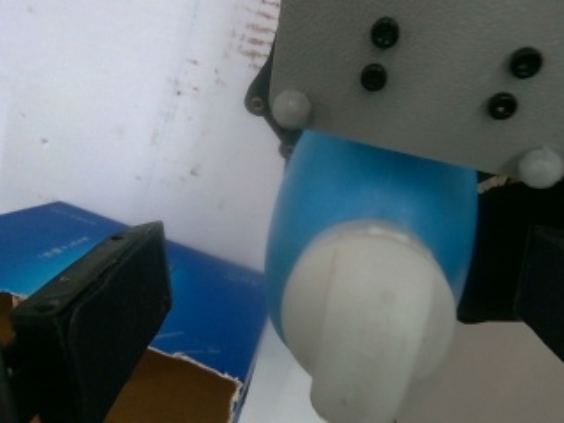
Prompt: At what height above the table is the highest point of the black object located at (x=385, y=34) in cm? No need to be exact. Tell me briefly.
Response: Its top is 30 centimeters up.

